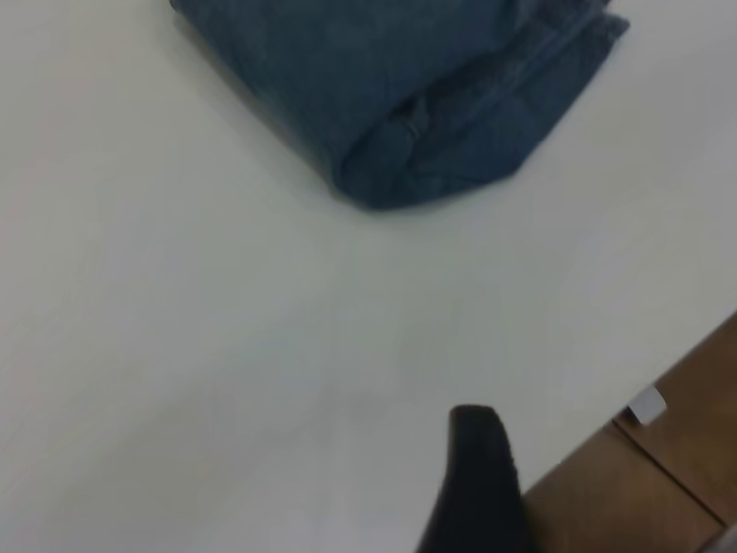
<question>What's the distance from my viewpoint to the surface at 436,301 in mm? Format: JSON</question>
<answer>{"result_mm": 473}</answer>
<question>What's the distance from my viewpoint to the surface at 292,48 in mm? Format: JSON</question>
<answer>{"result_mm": 498}</answer>
<question>What's the distance from my viewpoint to the surface at 282,54 in mm? Format: JSON</question>
<answer>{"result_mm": 499}</answer>
<question>What's the distance from my viewpoint to the surface at 42,44 in mm? Format: JSON</question>
<answer>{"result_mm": 550}</answer>
<question>What's the distance from my viewpoint to the surface at 408,548 in mm? Format: JSON</question>
<answer>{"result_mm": 406}</answer>
<question>What's the distance from my viewpoint to the surface at 416,261 in mm? Format: JSON</question>
<answer>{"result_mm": 485}</answer>
<question>Is distance camera to the surface at 368,193 smaller than 300 millimetres? Format: JSON</question>
<answer>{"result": false}</answer>
